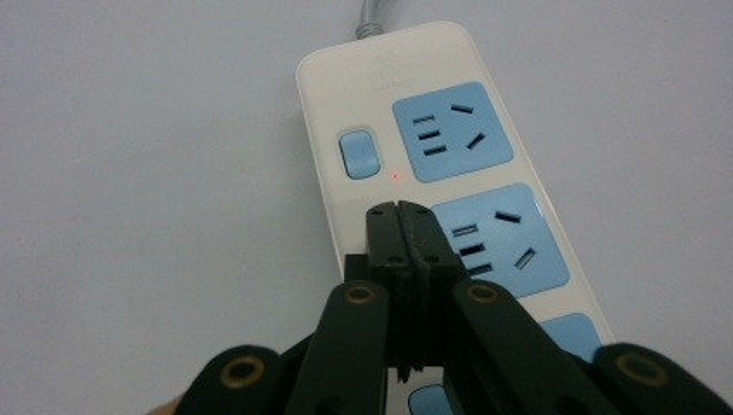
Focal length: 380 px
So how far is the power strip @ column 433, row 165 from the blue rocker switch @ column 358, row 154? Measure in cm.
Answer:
2.5 centimetres.
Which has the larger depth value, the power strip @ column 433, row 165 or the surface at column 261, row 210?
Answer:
The surface at column 261, row 210.
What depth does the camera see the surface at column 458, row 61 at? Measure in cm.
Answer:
13.9 centimetres.
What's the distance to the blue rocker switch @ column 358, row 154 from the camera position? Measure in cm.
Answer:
12.8 centimetres.
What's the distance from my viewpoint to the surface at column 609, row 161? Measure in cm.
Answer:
15.4 centimetres.
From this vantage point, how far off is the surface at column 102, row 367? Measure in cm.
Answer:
13.6 centimetres.
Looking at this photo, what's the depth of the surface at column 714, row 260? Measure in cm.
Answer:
13.7 centimetres.
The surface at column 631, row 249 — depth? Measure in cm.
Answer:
14.1 centimetres.
